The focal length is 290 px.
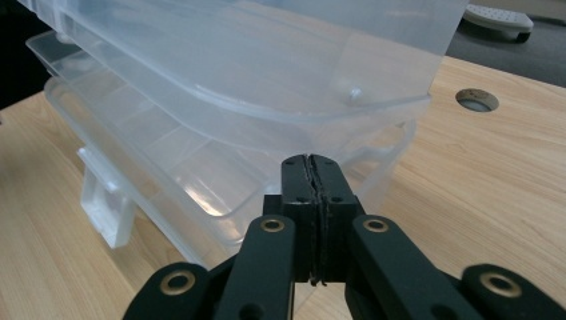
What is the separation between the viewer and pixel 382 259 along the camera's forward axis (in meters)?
0.06

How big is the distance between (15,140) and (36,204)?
145mm

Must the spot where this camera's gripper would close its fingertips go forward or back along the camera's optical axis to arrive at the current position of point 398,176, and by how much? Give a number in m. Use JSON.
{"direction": "forward", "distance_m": 0.193}

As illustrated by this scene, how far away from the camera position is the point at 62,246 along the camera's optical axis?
0.28 metres

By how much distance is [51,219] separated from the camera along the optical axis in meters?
0.30

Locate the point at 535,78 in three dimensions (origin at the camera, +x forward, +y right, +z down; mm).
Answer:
(1306, 1150, -371)

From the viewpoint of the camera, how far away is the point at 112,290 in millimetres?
250

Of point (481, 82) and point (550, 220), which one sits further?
point (481, 82)

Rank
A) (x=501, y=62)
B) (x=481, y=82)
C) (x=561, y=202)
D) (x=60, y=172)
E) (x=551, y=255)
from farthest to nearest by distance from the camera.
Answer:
(x=501, y=62)
(x=481, y=82)
(x=60, y=172)
(x=561, y=202)
(x=551, y=255)

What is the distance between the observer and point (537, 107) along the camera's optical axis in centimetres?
35.7

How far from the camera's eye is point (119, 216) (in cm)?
21.1

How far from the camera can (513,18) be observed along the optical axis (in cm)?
147.1

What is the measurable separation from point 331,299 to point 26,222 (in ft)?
1.06

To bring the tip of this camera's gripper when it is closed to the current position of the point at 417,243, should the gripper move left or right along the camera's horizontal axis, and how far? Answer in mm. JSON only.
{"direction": "right", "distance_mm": 110}

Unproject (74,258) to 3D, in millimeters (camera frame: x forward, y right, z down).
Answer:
(273, -198, 94)

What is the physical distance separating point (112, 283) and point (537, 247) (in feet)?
1.21

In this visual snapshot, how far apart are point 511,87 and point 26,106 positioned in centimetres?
71.7

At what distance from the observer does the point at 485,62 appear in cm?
142.0

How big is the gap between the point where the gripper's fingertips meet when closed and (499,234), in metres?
0.24

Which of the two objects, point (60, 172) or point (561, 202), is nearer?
point (561, 202)

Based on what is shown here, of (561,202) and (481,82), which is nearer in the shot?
(561,202)

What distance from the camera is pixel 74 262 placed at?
27.0cm

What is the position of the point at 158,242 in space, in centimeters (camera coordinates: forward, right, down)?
(27.7, -11.9, 7.9)

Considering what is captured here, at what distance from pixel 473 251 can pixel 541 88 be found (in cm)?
28.1

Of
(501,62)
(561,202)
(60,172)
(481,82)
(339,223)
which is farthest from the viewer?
(501,62)

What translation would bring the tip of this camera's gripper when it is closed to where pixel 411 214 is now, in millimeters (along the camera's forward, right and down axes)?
(163, 115, 45)

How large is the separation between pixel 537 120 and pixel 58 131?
621mm
